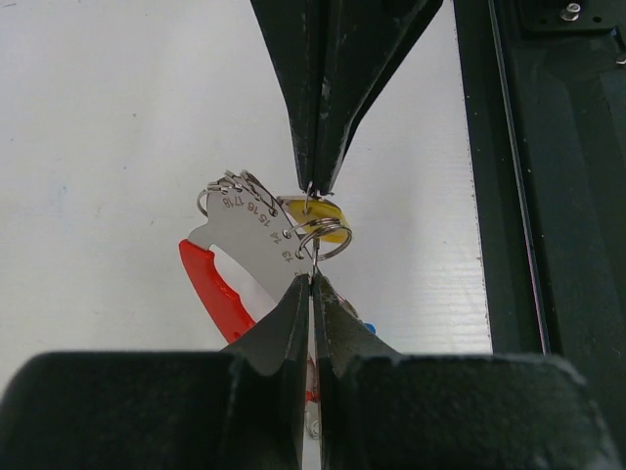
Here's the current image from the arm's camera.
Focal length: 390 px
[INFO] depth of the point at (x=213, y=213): 17 centimetres.
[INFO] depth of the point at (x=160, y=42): 33 centimetres.
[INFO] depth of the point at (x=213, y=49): 32 centimetres.
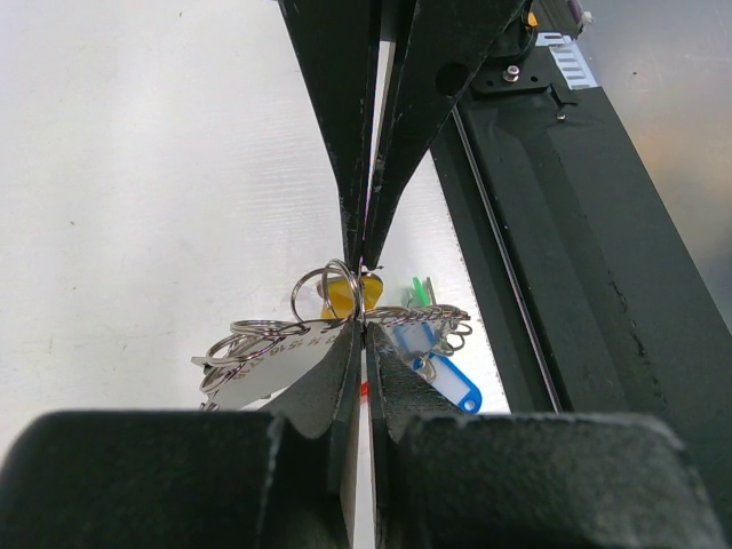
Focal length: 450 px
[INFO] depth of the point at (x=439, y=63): 10 centimetres.
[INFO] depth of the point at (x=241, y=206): 31 centimetres.
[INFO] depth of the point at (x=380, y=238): 15 centimetres.
